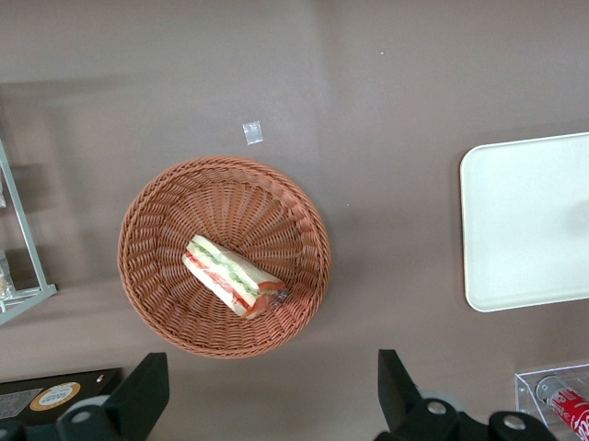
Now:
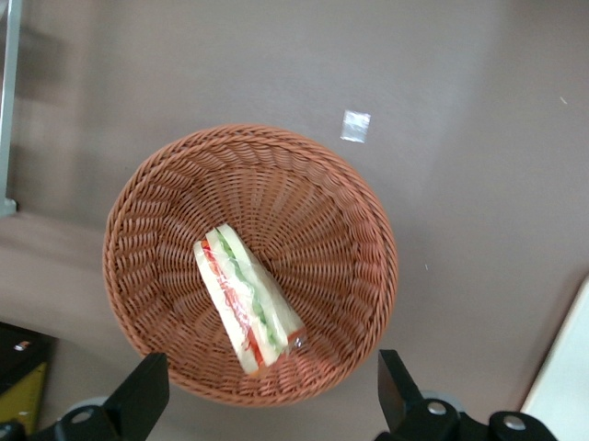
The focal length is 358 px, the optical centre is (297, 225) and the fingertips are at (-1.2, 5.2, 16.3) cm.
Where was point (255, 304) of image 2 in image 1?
[230, 274]
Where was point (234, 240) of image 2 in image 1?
[204, 242]
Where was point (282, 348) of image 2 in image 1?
[257, 292]
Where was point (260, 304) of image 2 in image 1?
[234, 272]
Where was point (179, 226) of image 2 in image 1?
[167, 251]
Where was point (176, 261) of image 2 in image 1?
[176, 275]
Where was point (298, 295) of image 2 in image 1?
[268, 262]
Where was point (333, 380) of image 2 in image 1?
[314, 307]
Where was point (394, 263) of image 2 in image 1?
[313, 210]
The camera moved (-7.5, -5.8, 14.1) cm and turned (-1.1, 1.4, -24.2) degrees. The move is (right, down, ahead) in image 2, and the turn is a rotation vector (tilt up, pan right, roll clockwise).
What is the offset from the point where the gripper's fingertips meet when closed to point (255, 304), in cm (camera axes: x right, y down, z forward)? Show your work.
Same point in image 1: (230, 274)
Lens distortion: small
Without the rotation = (230, 274) rotated by (1.1, -1.4, 24.2) degrees = (208, 234)
Shift in y = 234 - 304 = -70 px
Pixels from centre = 234 - 225 = 9 px
Depth = (focal length × move down - pixels from centre × move ahead) / shift = (358 × (-5.8) - 9 × 14.1) / (-70) = (-2076.4 - 126.9) / (-70) = -2203.3 / (-70) = 31.5 cm
Right of the camera = (x - centre x) × depth / focal length = (255 - 297) × 31.5 / 358 = -3.7 cm
Down from the camera = (y - centre y) × depth / focal length = (304 - 225) × 31.5 / 358 = 7.0 cm
Offset = (right, down, depth) - fingertips = (-3.7, 7.0, 31.5) - (-1.2, 5.2, 16.3) = (-2.5, 1.8, 15.2) cm
Would the fingertips close on that exact spot? no
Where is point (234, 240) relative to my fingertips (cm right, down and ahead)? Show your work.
Same point in image 1: (204, 242)
Lens distortion: small
Without the rotation = (204, 242) rotated by (1.1, -1.4, 24.2) degrees = (197, 194)
Shift in y = 194 - 240 = -46 px
Pixels from centre = 194 - 225 = -31 px
Depth = (focal length × move down - pixels from centre × move ahead) / shift = (358 × (-5.8) - (-31) × 14.1) / (-46) = (-2076.4 - (-437.1)) / (-46) = -1639.3 / (-46) = 35.6 cm
Right of the camera = (x - centre x) × depth / focal length = (234 - 297) × 35.6 / 358 = -6.3 cm
Down from the camera = (y - centre y) × depth / focal length = (240 - 225) × 35.6 / 358 = 1.5 cm
Offset = (right, down, depth) - fingertips = (-6.3, 1.5, 35.6) - (-1.2, 5.2, 16.3) = (-5.1, -3.7, 19.3) cm
Would the fingertips close on that exact spot? no
